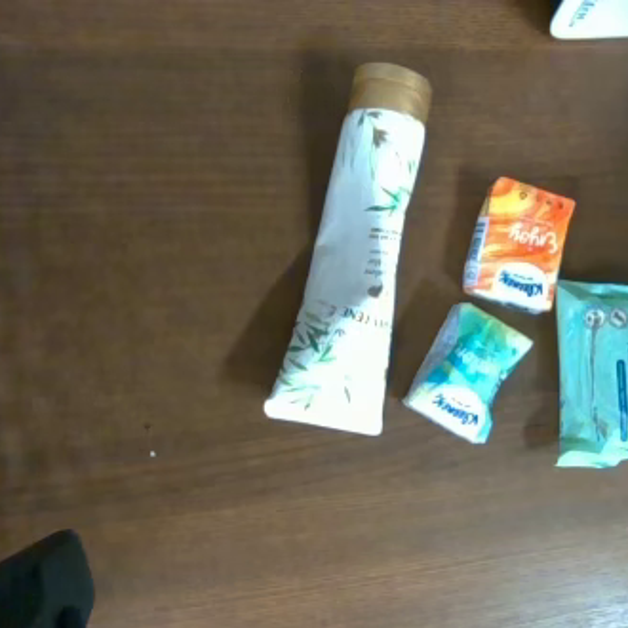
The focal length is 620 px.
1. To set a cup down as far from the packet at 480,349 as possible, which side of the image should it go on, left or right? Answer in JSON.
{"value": "left"}
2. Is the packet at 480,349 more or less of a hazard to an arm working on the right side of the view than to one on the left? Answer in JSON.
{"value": "more"}
